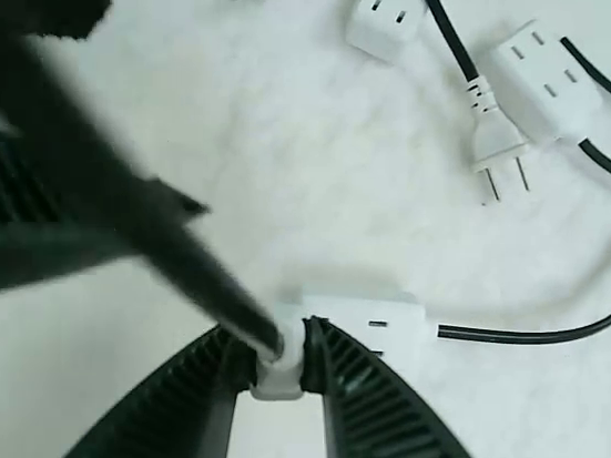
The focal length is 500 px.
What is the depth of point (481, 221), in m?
0.224
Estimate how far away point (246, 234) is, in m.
0.215
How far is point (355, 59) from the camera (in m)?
0.235
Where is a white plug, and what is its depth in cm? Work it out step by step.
Position in the image: (543, 89)
Endpoints: (504, 42), (584, 137)
Size in the image = sqrt((584 - 504)^2 + (137 - 42)^2) = 124 px
True size: about 5.4 cm
Distance = focal length * true size / size in the image = 500 * 5.4 / 124 = 21.8 cm
